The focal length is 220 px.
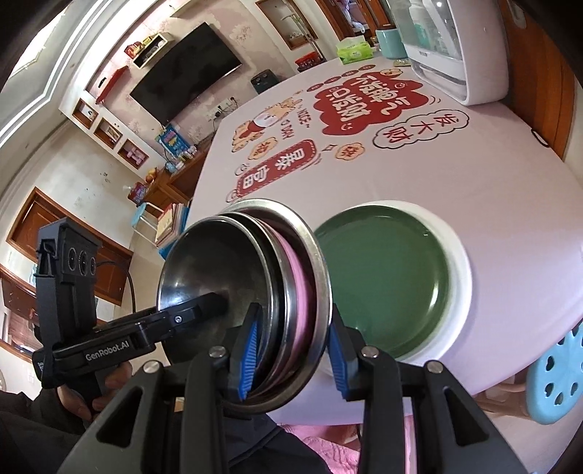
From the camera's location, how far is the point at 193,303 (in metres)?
0.149

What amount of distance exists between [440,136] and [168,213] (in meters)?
1.333

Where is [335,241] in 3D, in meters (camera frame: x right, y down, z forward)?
(0.051, -0.011, 0.263)

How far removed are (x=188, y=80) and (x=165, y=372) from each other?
2.427 meters

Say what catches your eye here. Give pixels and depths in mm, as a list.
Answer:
- green plate (386, 284): 220 mm

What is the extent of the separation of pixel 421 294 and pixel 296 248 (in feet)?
0.509

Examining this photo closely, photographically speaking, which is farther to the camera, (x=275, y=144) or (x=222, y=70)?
(x=222, y=70)

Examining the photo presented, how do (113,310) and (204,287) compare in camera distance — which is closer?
(204,287)

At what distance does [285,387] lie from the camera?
11.0 cm

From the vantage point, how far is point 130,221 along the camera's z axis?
299.4cm

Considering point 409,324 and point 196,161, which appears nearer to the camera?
point 409,324

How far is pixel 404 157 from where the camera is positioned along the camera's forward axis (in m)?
0.314

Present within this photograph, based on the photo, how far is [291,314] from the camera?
0.347ft

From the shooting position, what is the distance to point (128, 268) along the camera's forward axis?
2778 millimetres

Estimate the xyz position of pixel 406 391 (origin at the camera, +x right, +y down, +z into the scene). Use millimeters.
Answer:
(43, 54, 65)

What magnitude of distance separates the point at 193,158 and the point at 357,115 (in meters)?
2.111

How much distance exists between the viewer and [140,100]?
1.529 m

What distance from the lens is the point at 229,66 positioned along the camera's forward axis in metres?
1.483
